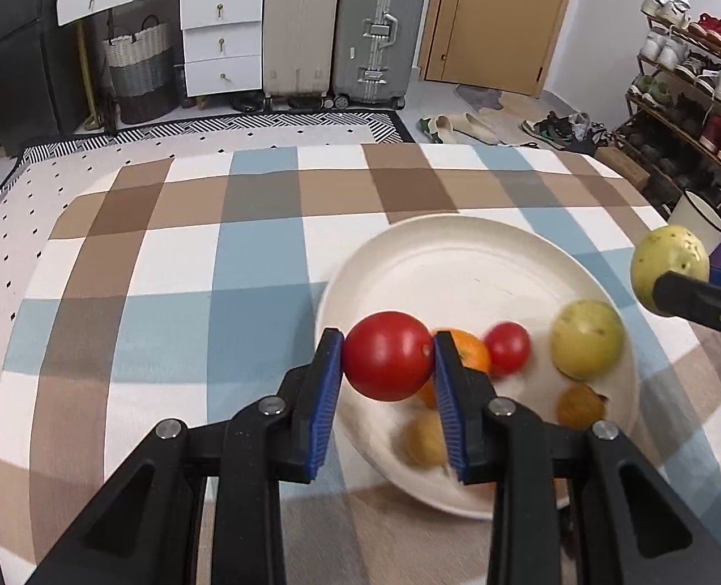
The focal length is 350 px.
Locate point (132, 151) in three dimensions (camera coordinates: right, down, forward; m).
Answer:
(-0.947, -0.536, 1.116)

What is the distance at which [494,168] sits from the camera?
13.31 inches

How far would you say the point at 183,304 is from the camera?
20.4 cm

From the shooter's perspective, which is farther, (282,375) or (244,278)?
(244,278)

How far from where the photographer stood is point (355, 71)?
128.6 centimetres

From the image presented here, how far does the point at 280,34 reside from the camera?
111.0 centimetres

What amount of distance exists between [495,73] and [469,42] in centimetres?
31.6

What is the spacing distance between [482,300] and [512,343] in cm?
5.5

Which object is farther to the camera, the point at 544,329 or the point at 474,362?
the point at 544,329

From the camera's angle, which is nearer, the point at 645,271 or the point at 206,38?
the point at 645,271

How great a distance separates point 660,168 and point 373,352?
64.93 inches

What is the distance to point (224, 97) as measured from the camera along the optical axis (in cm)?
135.6

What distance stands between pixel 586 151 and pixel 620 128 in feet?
0.792

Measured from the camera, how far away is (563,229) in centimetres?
28.5

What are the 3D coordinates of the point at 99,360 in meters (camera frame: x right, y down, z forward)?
(-0.163, 0.048, 0.170)

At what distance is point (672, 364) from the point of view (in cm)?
19.5

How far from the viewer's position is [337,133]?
126.9 cm
